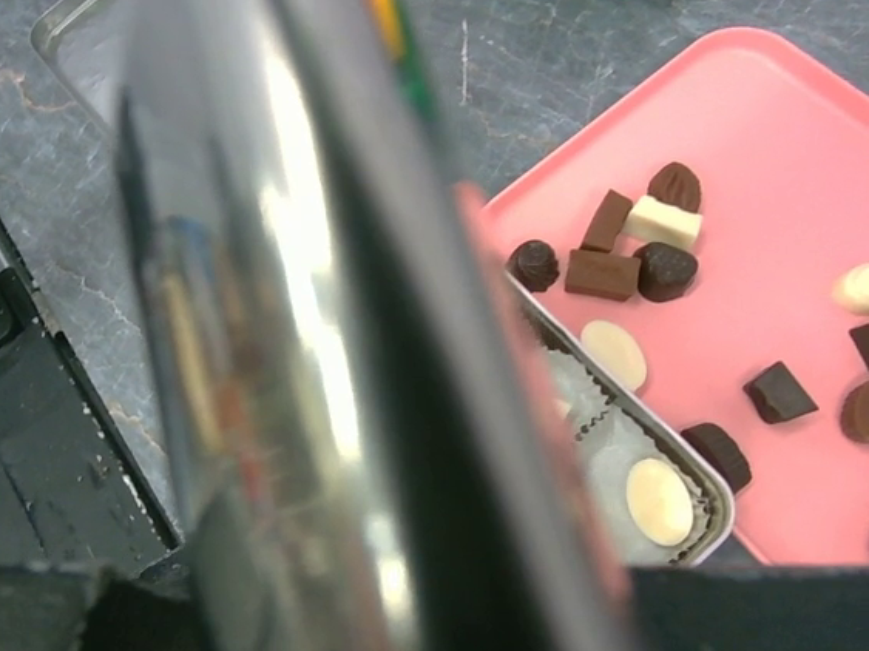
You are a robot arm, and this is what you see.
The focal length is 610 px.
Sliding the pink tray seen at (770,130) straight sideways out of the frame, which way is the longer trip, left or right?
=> left
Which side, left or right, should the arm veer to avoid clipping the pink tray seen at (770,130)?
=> left
